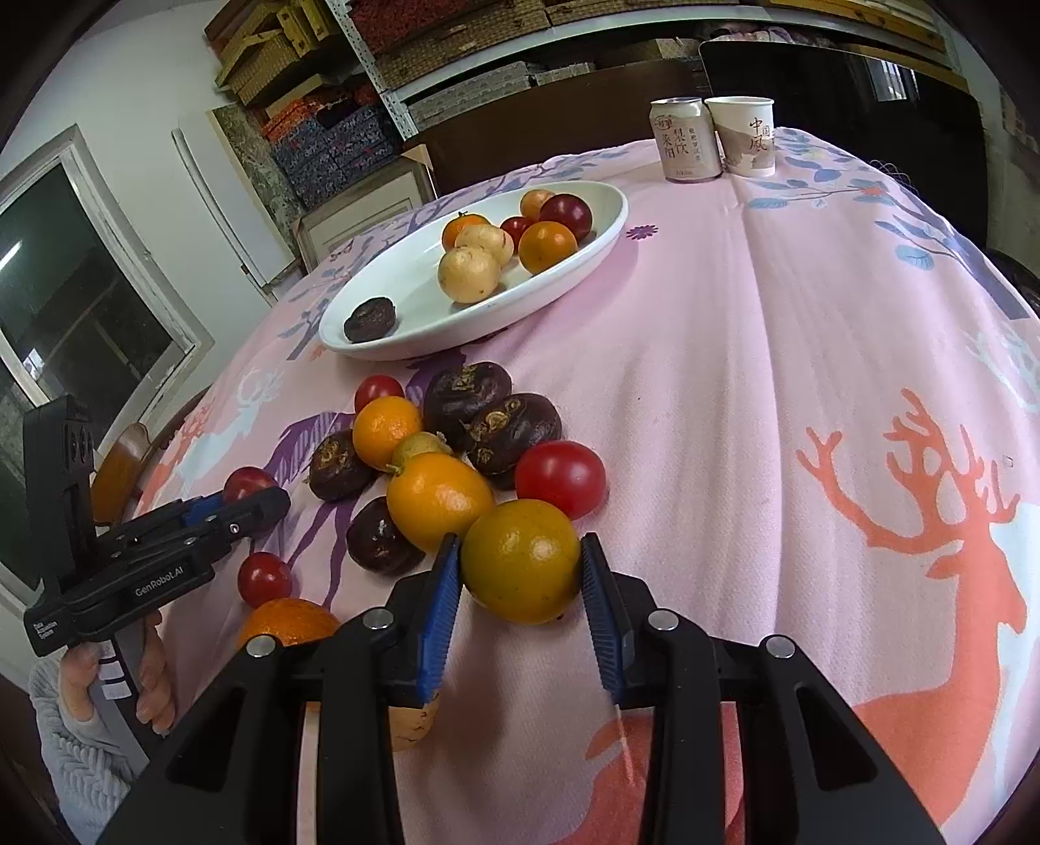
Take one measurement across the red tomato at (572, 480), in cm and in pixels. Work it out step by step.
Actual size: about 3.1 cm
Edges: (520, 459), (605, 493)
Size in pixels = sqrt((605 - 520)^2 + (493 - 459)^2) = 92 px
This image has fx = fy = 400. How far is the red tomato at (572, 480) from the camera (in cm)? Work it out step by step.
Depth = focal length * actual size / size in pixels = 400 * 3.1 / 92 = 13.5 cm
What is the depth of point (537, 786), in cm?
8.5
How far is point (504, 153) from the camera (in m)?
0.954
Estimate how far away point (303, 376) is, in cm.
32.3
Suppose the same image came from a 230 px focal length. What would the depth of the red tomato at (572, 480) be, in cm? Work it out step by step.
Depth = focal length * actual size / size in pixels = 230 * 3.1 / 92 = 7.8 cm
